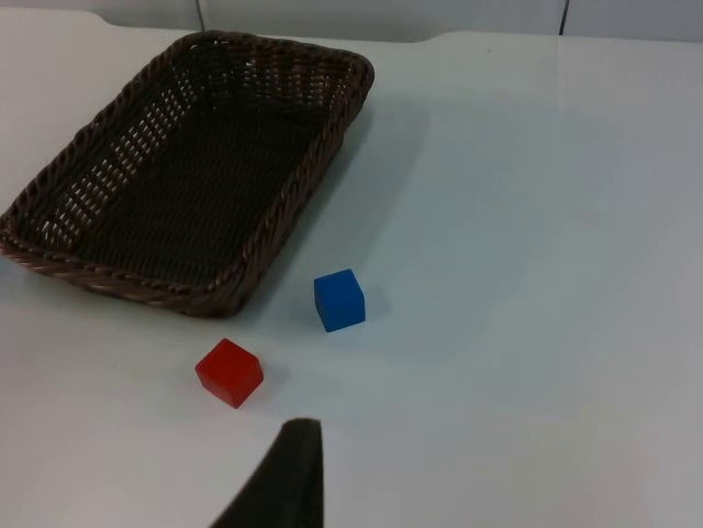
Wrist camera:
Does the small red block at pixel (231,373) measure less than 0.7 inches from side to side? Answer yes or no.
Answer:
No
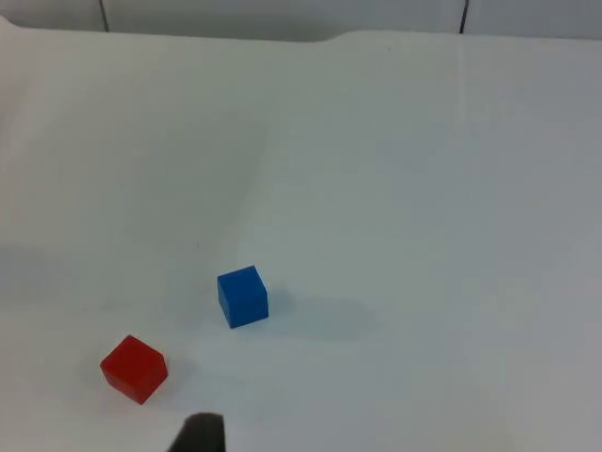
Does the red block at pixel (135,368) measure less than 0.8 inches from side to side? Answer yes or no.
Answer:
No
